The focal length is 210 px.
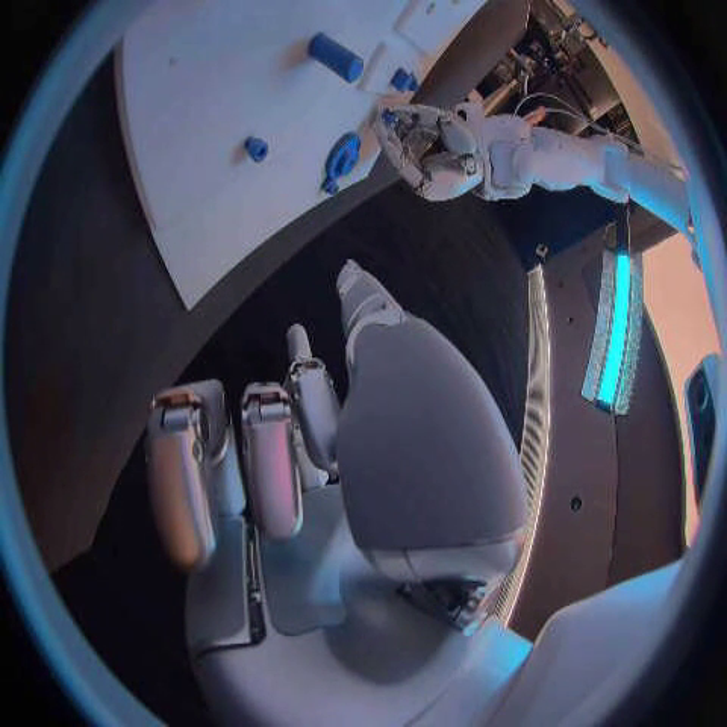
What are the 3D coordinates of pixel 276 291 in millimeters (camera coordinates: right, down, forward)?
(-140, -97, 325)

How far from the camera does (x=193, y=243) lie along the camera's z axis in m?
0.129

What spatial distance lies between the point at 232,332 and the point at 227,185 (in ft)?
0.638

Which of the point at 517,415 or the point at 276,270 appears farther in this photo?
the point at 517,415

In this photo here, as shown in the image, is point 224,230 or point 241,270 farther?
point 241,270

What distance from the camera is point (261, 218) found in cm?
19.6

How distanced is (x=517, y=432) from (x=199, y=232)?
2.337 metres

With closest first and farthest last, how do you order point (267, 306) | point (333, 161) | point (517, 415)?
point (333, 161)
point (267, 306)
point (517, 415)

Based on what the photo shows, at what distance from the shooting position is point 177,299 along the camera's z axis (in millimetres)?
166

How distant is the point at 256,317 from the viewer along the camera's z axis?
305mm

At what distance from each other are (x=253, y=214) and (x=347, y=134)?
0.145m

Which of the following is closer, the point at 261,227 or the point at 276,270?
the point at 261,227

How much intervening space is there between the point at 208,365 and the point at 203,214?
0.196 m

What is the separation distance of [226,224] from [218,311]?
0.430ft

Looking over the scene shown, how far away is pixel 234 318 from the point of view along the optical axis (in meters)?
0.277

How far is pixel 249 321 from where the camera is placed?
0.972 ft

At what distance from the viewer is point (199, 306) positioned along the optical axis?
0.216m

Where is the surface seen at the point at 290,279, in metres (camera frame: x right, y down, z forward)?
(-0.122, -0.119, 0.343)

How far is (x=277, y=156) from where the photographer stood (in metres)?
0.145

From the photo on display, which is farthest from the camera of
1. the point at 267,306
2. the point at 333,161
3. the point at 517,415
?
the point at 517,415

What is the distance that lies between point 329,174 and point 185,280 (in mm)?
201

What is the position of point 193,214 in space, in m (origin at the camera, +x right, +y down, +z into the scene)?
(-0.127, -0.092, 0.110)

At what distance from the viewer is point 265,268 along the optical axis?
0.303m
